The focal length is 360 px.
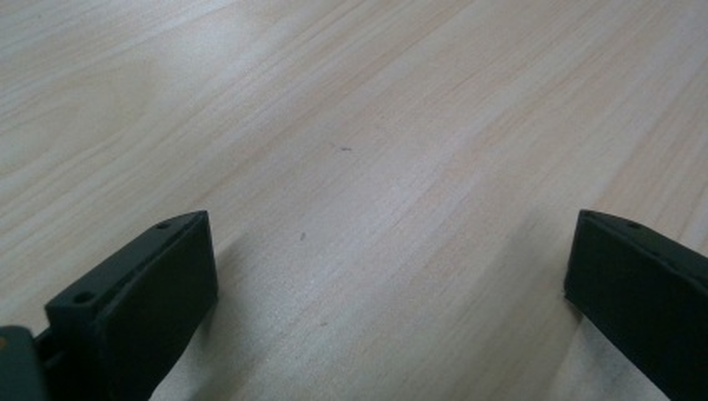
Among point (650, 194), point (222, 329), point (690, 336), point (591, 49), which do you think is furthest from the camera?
point (591, 49)

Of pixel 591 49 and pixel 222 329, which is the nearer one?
pixel 222 329

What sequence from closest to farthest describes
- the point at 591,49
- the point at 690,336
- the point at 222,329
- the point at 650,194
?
the point at 690,336
the point at 222,329
the point at 650,194
the point at 591,49

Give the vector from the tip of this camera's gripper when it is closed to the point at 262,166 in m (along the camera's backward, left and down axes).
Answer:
(-0.002, 0.039, -0.018)

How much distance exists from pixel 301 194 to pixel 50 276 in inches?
2.84

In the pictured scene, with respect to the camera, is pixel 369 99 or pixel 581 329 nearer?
pixel 581 329

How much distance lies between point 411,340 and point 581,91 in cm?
11.1

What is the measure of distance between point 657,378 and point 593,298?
0.017 metres

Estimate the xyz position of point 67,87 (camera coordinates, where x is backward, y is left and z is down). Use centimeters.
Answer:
(-12.8, 10.2, -4.0)

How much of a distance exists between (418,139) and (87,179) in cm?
10.6

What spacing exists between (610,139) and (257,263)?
0.123 m

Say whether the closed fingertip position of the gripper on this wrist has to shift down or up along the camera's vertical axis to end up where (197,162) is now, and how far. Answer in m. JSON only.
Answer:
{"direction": "up", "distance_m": 0.020}

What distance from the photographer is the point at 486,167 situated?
11.8cm

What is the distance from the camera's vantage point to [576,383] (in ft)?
0.297

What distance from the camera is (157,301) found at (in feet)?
0.210

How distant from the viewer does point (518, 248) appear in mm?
106

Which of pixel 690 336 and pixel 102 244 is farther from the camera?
pixel 102 244

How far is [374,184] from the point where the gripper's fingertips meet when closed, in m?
0.013

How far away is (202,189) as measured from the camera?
0.365 ft

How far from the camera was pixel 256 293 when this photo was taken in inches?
3.86

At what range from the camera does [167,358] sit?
67 mm

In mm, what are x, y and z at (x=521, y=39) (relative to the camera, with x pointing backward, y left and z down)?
(-145, -67, -65)

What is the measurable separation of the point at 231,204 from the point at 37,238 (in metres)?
0.055

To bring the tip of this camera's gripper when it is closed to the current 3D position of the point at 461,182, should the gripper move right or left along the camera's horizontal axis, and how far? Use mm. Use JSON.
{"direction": "right", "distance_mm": 25}

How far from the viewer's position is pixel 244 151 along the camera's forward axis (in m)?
0.118

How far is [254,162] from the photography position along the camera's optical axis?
0.116 m

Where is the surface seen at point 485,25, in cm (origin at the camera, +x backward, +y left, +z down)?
(-14.8, -5.4, -7.2)
